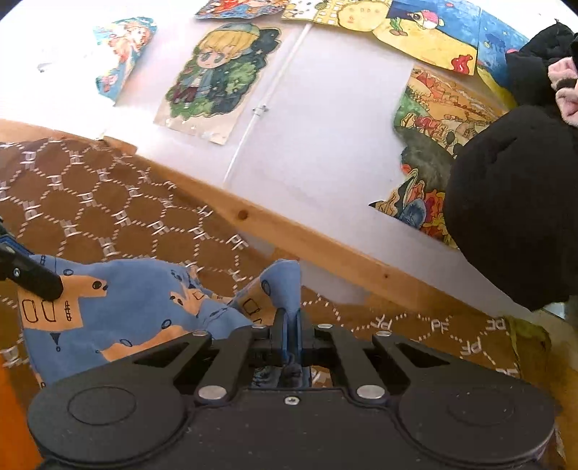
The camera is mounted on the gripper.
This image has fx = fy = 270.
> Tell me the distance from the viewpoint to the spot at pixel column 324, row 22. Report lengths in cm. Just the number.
49.3
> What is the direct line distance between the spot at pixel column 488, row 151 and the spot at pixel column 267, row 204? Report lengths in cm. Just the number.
43.5
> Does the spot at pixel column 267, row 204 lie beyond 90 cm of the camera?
no
